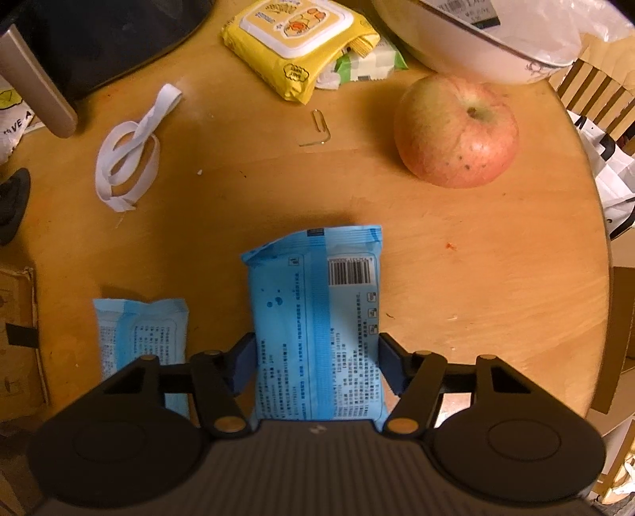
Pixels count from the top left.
What is the distance between the surface at (484, 129) and the blue pack at (318, 318), measured point to point?
(a) 6.1 cm
(b) 57.4 cm
(c) 27.2 cm
(d) 12.9 cm
-> (d) 12.9 cm
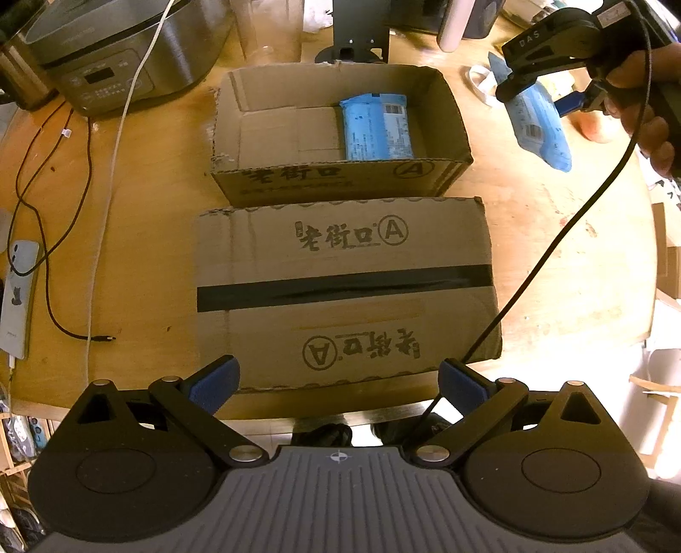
What is the distance between the surface at (461, 401) and the taped closed box at (340, 280), measured point to point?
(a) 13.2 cm
(b) 7.8 cm
-> (a) 13.2 cm
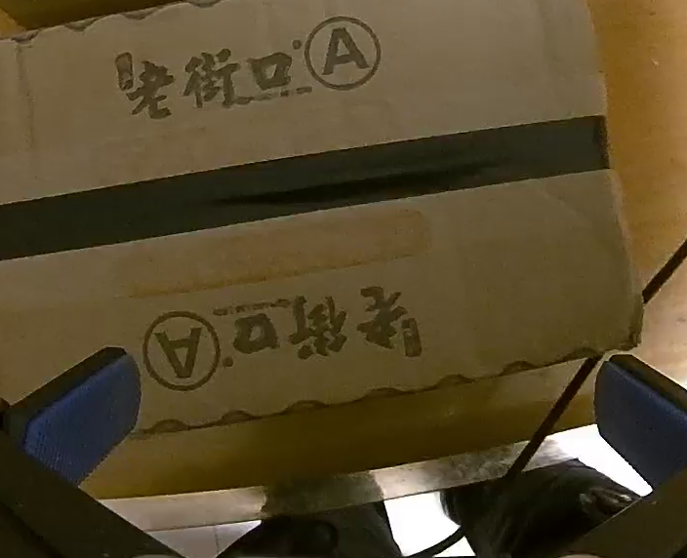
What is the distance between the flattened cardboard box at (264, 179) and the surface at (170, 161), measured point to point?
(a) 3.0 cm
(b) 0.7 cm
(c) 1.9 cm
(d) 1.2 cm
-> (a) 3.0 cm
